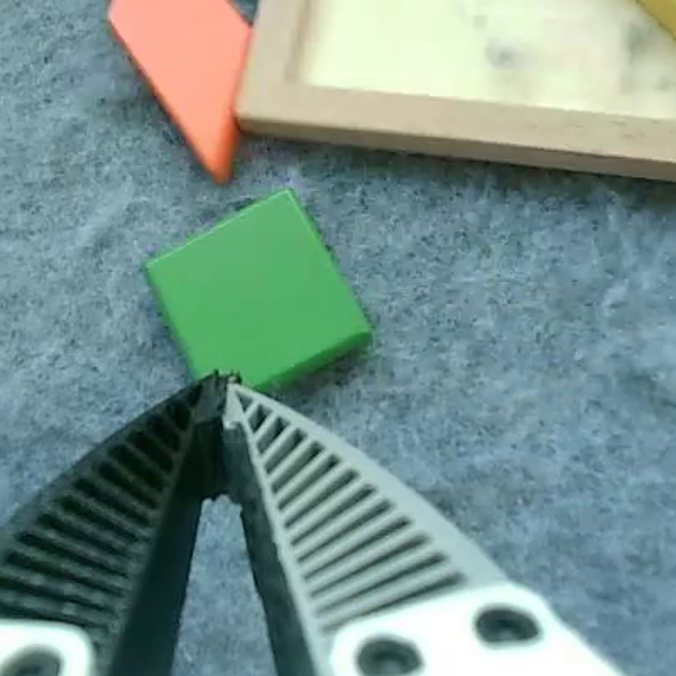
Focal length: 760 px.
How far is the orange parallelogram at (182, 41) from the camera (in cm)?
17.2
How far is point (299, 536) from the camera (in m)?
0.090
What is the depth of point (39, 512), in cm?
9.4
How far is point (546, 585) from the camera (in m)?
0.136
